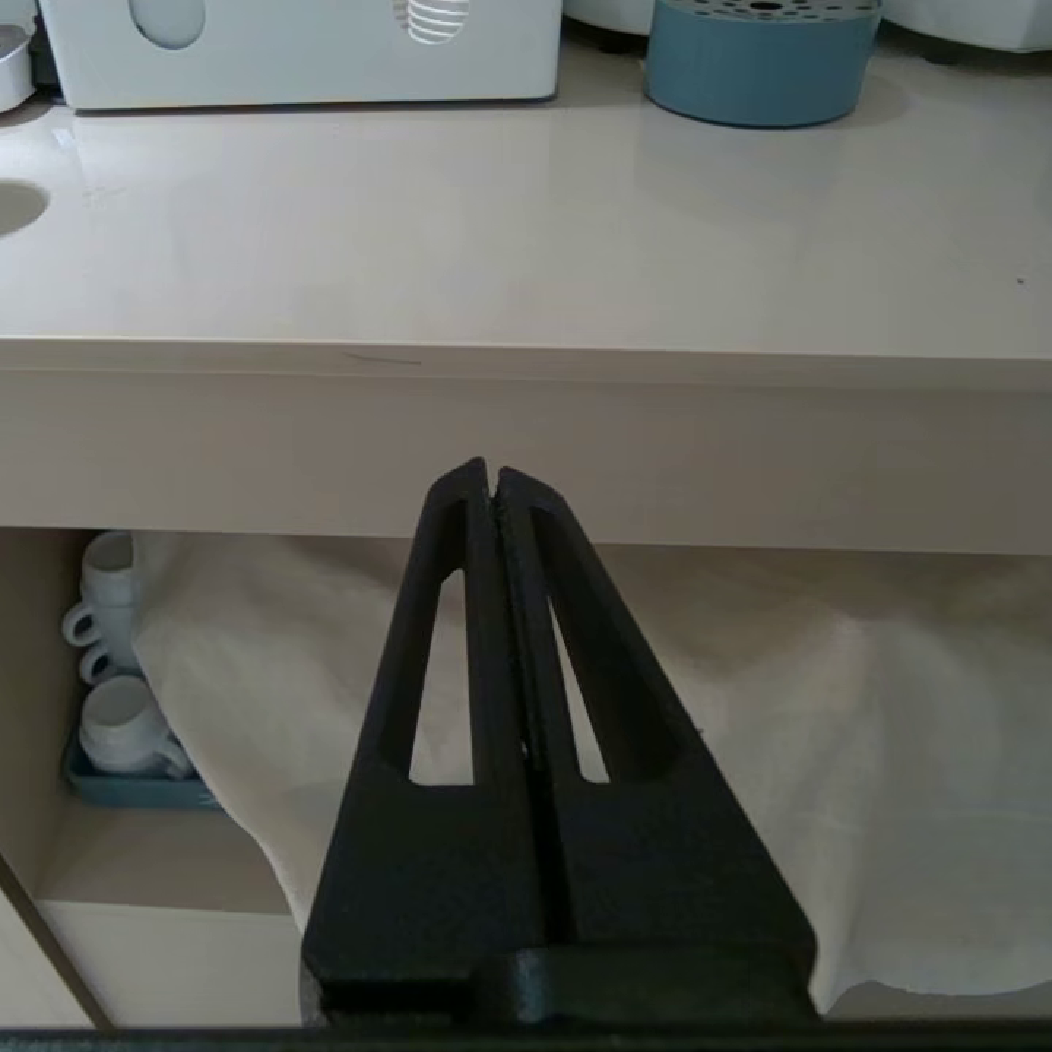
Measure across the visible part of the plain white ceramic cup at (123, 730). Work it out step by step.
True size ≈ 8.0 cm
Endpoints: (97, 684), (147, 773)
Apparent size = sqrt((147 - 97)^2 + (773 - 684)^2) = 102 px
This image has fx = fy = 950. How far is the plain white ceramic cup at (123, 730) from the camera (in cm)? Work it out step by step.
Distance = focal length * true size / apparent size = 950 * 8.0 / 102 = 74.5 cm
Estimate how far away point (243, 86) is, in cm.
52.3
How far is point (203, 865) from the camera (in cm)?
72.0
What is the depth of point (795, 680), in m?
0.614
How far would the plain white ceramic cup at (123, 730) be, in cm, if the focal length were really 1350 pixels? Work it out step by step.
Distance = focal length * true size / apparent size = 1350 * 8.0 / 102 = 105.9 cm
